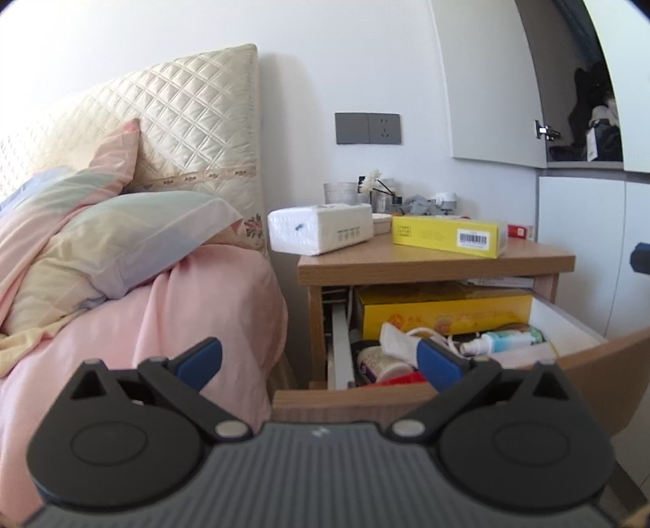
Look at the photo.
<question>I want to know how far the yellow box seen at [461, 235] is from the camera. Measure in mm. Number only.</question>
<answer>351</answer>
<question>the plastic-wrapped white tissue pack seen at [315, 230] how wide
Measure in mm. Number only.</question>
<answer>57</answer>
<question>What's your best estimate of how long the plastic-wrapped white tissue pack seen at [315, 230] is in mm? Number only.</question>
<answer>157</answer>
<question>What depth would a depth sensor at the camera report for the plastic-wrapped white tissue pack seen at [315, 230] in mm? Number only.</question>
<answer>360</answer>
